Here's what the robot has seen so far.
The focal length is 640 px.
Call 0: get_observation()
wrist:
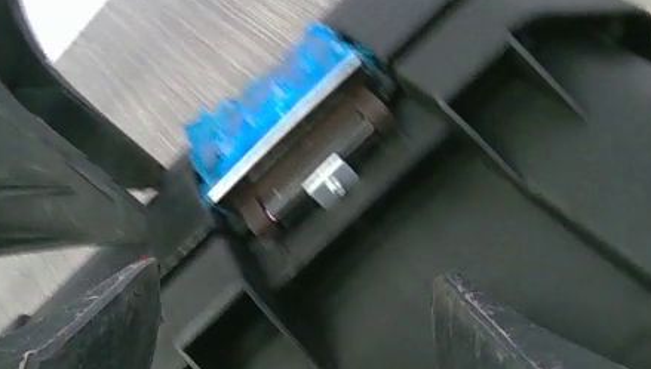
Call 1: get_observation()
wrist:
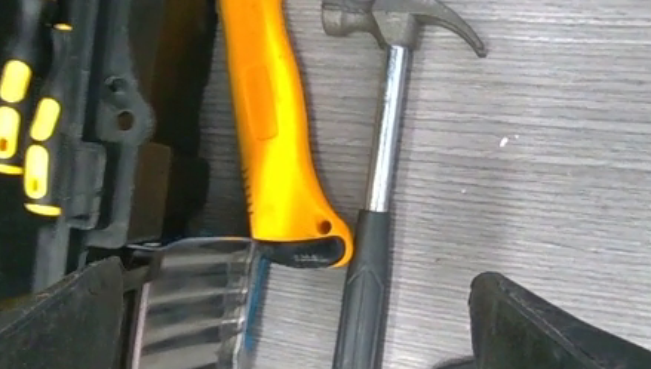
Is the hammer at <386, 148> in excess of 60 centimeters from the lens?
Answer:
No.
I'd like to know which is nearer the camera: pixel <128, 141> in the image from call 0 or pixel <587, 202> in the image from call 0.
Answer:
Should be pixel <587, 202> in the image from call 0.
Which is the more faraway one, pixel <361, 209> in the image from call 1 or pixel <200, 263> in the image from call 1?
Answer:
Pixel <361, 209> in the image from call 1 sits farther back.
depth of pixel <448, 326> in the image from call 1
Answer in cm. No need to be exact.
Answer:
The camera is 25 centimeters from pixel <448, 326> in the image from call 1.
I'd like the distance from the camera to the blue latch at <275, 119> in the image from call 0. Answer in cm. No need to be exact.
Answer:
Around 21 centimeters.
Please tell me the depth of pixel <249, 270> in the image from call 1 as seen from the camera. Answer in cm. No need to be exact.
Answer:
I'd estimate 26 centimeters.
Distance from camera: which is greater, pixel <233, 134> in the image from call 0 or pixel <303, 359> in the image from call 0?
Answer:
Pixel <233, 134> in the image from call 0, I'd say.
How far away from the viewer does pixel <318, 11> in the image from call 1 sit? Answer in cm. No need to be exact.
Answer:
About 27 centimeters from the camera.
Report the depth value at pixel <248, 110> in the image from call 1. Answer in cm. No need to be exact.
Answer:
Maybe 26 centimeters.
